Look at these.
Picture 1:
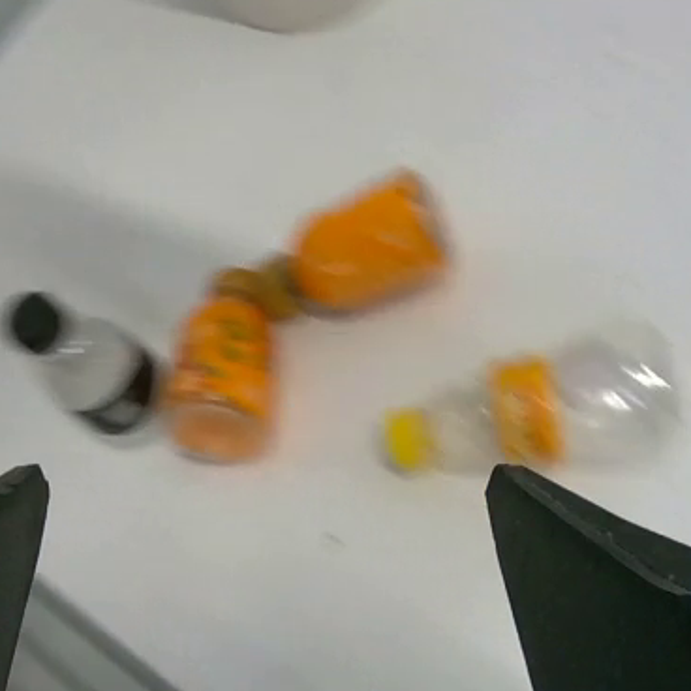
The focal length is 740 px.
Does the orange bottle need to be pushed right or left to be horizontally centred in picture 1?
right
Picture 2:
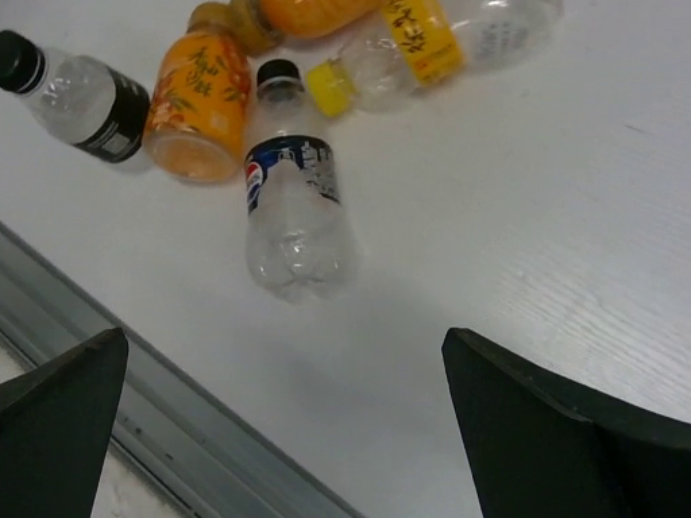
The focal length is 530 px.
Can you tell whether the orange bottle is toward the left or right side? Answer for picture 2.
left
